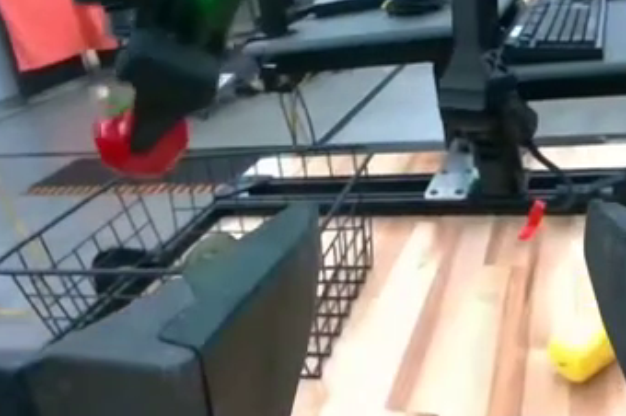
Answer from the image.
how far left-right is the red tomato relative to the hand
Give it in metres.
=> 0.203 m to the left
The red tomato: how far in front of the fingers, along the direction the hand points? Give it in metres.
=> 0.309 m
